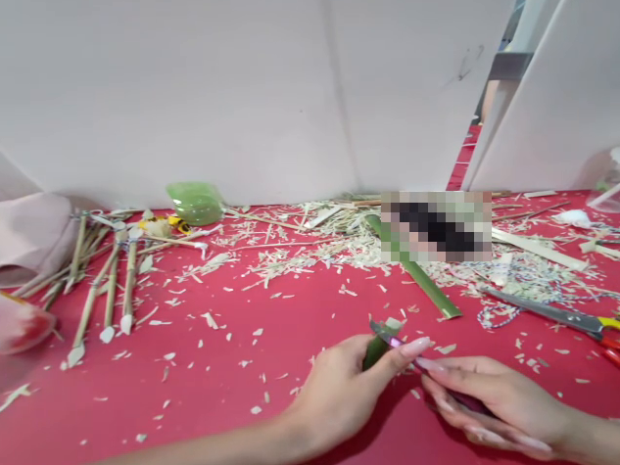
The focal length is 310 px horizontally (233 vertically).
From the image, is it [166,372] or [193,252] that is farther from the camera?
[193,252]

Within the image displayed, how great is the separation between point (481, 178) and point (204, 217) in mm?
492

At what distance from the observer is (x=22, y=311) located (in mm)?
321

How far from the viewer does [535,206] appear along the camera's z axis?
508 millimetres

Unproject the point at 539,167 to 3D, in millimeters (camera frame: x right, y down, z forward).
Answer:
(399, -150, 507)

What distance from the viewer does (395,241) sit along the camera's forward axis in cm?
48.0

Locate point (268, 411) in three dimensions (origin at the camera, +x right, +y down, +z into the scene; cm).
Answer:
(-3.5, 19.7, 24.6)

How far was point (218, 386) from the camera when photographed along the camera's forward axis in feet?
0.890

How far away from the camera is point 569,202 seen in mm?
515

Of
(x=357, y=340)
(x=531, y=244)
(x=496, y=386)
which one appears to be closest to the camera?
(x=496, y=386)

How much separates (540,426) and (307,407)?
0.152m

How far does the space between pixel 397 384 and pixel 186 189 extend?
0.451 metres

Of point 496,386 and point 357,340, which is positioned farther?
point 357,340

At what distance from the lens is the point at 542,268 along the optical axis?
36.3 centimetres

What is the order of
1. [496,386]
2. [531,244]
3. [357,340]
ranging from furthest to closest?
1. [531,244]
2. [357,340]
3. [496,386]

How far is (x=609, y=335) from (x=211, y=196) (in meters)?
0.567

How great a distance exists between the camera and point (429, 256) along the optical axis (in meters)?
0.433

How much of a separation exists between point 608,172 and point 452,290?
43.3 cm

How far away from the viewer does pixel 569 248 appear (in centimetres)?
39.6

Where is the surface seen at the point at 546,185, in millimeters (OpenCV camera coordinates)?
(448, -119, 547)

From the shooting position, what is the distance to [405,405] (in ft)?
0.768

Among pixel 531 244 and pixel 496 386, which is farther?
pixel 531 244

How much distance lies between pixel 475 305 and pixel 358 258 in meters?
0.164
